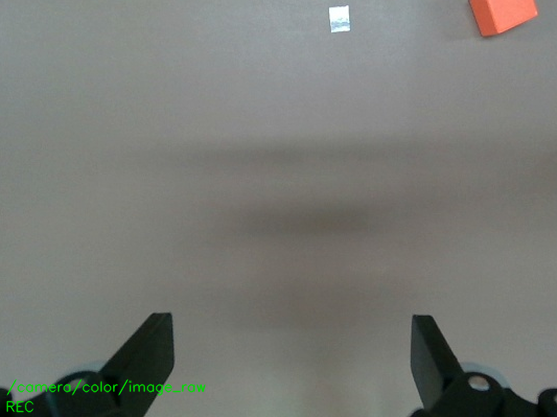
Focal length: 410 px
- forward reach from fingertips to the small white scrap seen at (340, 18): 353 mm
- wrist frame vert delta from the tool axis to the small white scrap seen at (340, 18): Up by 219 mm
